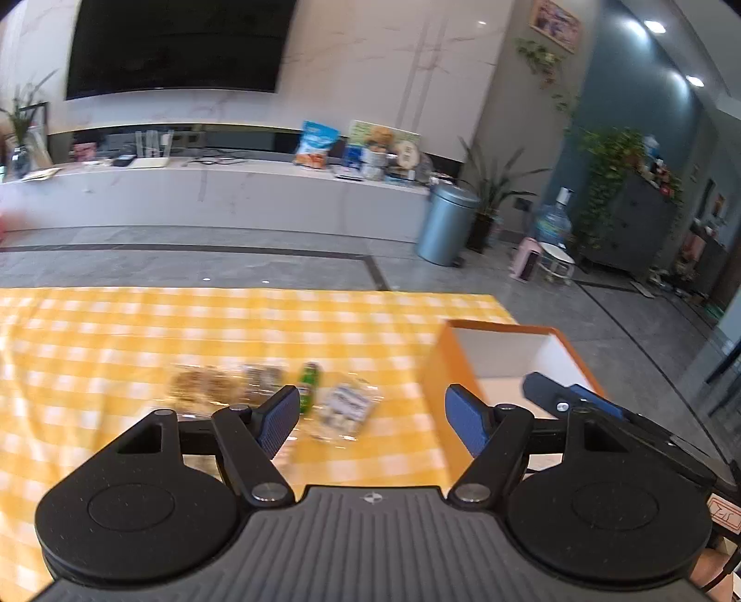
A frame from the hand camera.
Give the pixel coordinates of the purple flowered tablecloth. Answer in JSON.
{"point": null}
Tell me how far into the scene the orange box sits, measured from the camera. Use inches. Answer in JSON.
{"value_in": 17.2}
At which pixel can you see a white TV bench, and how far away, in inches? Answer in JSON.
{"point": [231, 194], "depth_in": 57.4}
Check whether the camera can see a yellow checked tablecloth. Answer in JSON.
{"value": true}
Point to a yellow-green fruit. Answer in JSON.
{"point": null}
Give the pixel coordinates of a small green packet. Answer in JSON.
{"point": [309, 384]}
